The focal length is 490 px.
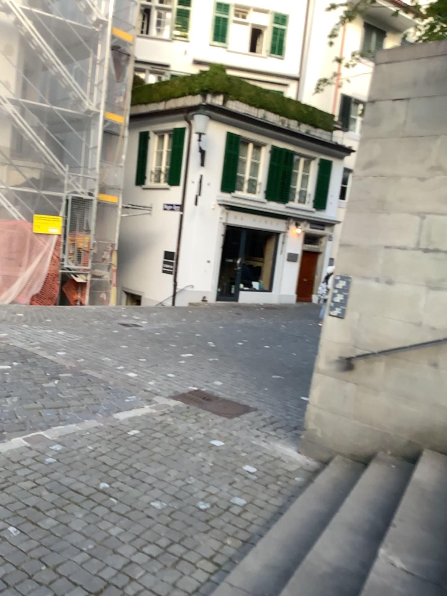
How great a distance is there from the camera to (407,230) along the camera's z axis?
3852 millimetres

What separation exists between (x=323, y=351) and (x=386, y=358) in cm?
54

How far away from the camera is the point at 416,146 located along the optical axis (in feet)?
12.5

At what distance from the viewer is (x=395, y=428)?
3838mm

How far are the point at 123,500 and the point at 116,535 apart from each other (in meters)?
0.42

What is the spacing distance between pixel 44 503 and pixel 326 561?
5.83 ft

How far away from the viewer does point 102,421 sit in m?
4.73

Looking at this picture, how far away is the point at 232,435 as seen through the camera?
15.4 ft

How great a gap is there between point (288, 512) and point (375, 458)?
40.9 inches

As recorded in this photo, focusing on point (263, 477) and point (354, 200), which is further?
point (354, 200)

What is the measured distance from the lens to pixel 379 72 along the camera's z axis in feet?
13.1

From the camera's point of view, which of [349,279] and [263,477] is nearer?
[263,477]

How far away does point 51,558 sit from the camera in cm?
256

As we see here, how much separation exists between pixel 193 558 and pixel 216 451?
1.57 metres

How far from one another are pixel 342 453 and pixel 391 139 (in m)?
2.61

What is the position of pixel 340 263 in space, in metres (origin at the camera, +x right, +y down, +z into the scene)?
(1.00, -0.24, 4.20)

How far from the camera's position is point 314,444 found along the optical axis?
4293mm

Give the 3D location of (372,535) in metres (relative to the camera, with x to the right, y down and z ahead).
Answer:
(0.80, 1.31, 2.64)

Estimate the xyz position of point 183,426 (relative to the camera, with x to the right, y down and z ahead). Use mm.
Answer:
(-378, 1314, 4812)

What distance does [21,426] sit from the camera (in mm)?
4438
